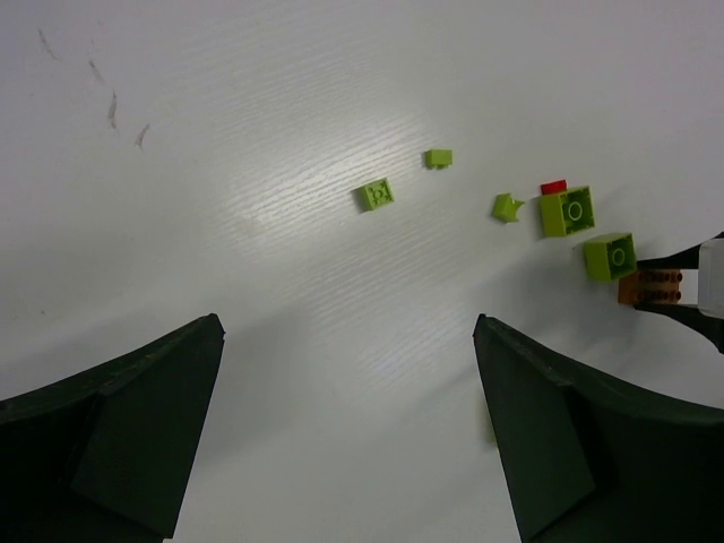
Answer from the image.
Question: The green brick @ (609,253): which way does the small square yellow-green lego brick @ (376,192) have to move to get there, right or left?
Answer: Right.

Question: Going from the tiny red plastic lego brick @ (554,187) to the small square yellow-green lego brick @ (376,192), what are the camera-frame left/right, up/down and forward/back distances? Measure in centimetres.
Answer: Left: 13.6 cm, down: 1.5 cm, back: 6.0 cm.

